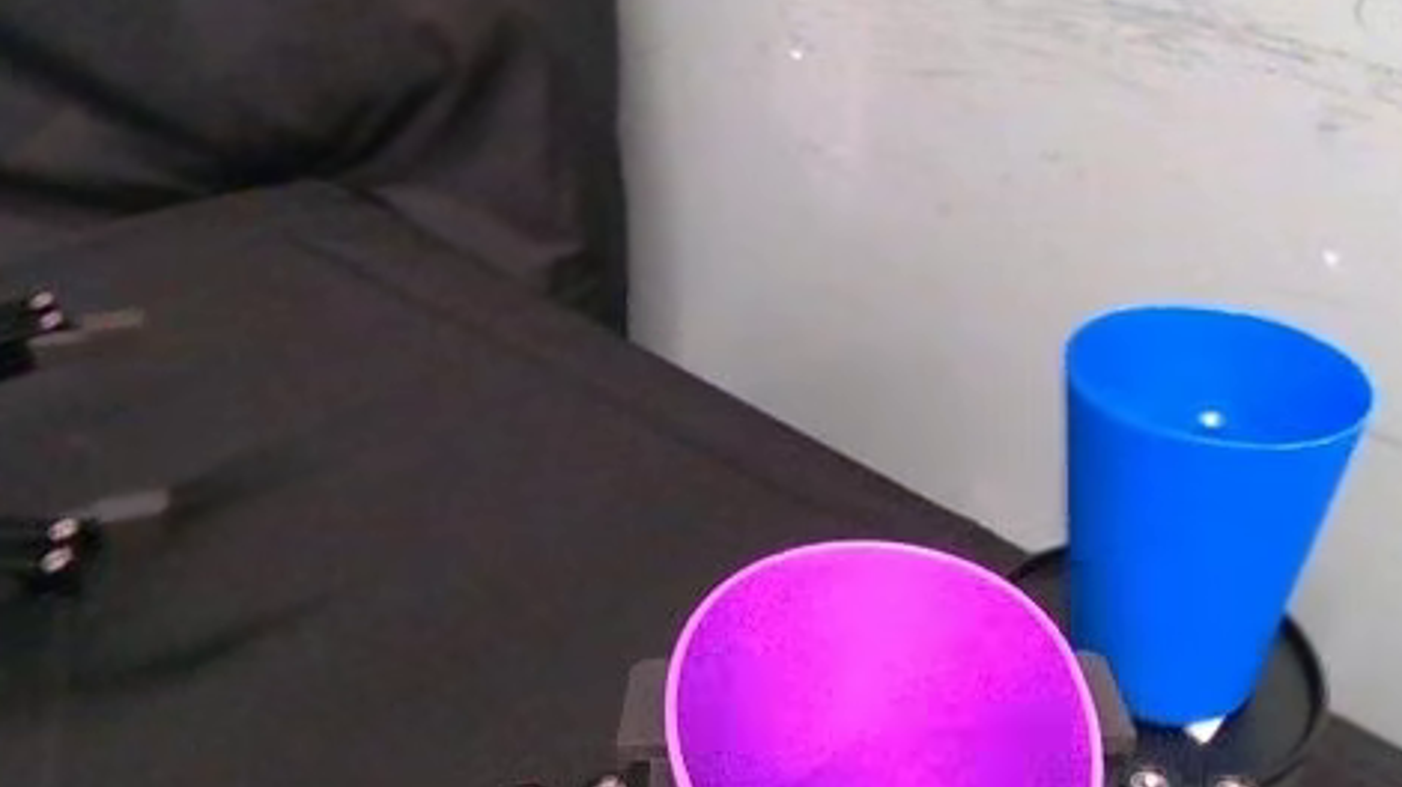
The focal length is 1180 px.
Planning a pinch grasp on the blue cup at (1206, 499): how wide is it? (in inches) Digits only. 2.0
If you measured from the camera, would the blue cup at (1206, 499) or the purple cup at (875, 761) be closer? purple cup
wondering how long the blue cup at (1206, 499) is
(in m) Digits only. 0.094
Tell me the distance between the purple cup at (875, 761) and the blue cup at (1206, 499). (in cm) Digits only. 9.5
